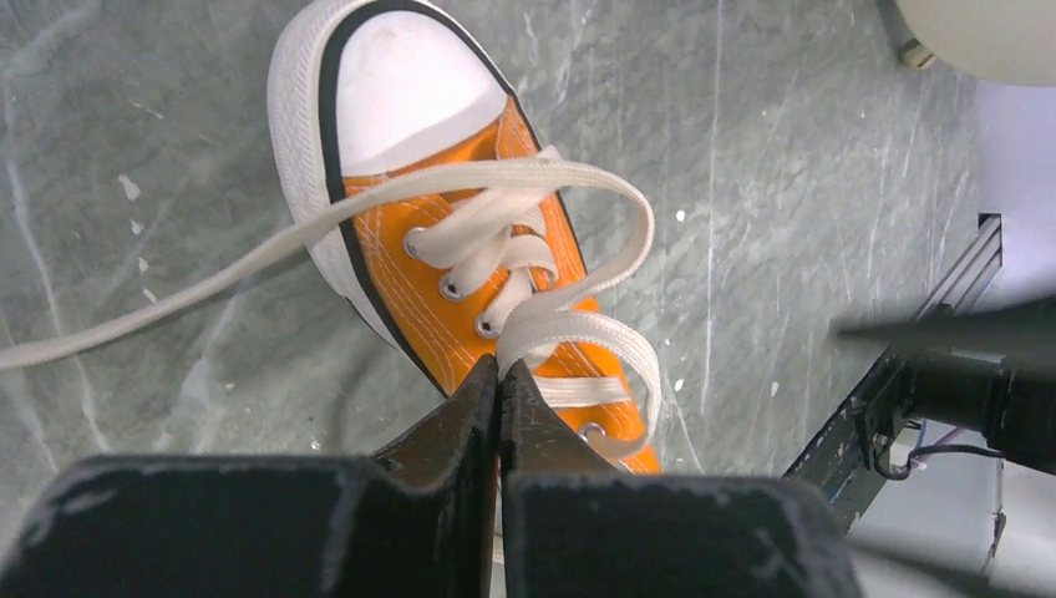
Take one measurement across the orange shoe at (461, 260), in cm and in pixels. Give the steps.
Real span ≈ 7.8 cm
Opposite edges: (387, 340), (558, 158)
Span in the image = sqrt((558 - 387)^2 + (340 - 158)^2) = 250 px
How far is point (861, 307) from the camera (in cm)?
43.7
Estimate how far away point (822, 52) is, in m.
0.355
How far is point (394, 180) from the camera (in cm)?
14.6
